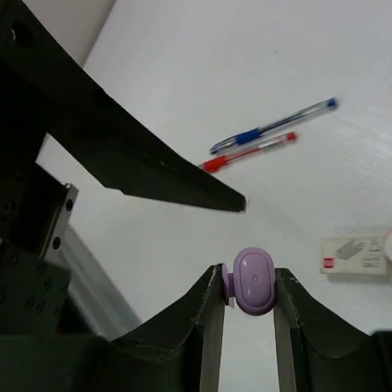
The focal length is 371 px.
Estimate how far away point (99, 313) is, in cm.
47.8
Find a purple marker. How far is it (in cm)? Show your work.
Location: (253, 282)
Endpoints: (247, 247), (251, 315)
Span in pixels = sqrt((251 - 247)^2 + (315 - 247)^2) = 68 px
Real span: about 2.3 cm
Distance from the camera = focal length * real span / span in pixels = 371 * 2.3 / 68 = 12.5 cm
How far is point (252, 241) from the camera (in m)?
0.37
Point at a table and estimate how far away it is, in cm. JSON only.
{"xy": [357, 66], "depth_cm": 34.3}
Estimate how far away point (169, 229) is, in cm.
43.8
